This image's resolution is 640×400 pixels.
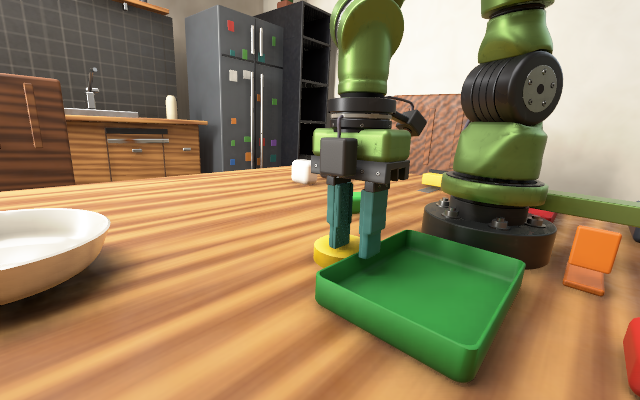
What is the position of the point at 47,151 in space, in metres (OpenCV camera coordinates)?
(-1.223, -0.218, 1.356)

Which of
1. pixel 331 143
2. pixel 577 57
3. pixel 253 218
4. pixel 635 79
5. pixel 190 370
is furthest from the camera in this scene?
pixel 577 57

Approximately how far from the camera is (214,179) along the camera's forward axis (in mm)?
838

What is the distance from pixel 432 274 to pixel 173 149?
3095 mm

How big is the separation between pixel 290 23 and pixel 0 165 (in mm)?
2961

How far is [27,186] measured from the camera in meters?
1.330

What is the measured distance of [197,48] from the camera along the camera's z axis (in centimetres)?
320.0

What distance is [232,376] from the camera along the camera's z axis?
197 millimetres

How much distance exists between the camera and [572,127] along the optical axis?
2389 mm

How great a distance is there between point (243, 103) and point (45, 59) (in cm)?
165.8

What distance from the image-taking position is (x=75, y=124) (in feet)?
7.755

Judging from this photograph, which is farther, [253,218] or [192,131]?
[192,131]

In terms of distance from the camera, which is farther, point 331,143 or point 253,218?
point 253,218

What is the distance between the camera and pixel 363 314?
9.53 inches

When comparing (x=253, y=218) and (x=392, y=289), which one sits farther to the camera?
(x=253, y=218)

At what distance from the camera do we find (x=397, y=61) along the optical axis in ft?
10.698

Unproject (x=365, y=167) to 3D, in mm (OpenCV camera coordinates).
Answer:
(44, -31, 290)

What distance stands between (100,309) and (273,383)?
0.172 meters

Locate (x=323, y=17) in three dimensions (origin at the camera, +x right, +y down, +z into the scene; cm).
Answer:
(4.2, -217.5, 360.2)

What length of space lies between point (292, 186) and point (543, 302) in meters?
0.593

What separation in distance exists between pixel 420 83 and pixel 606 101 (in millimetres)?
1481

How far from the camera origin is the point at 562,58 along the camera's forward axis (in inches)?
93.24

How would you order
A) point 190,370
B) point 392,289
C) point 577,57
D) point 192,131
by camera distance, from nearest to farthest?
point 190,370
point 392,289
point 577,57
point 192,131
